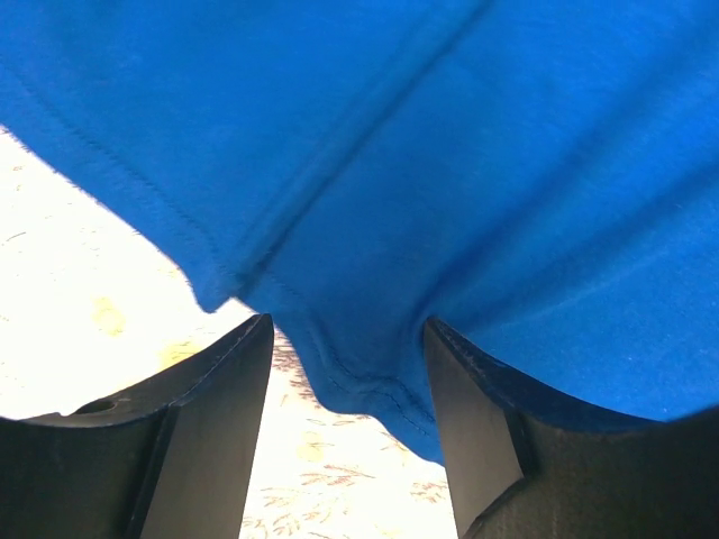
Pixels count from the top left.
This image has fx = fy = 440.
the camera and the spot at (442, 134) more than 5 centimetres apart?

yes

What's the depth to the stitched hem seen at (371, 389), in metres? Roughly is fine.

about 0.17 metres

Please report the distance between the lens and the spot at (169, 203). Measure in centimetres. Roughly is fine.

about 14 centimetres

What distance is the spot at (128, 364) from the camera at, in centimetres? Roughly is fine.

about 19 centimetres

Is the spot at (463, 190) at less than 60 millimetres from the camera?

no

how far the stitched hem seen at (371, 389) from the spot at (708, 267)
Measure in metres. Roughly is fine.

about 0.11 metres

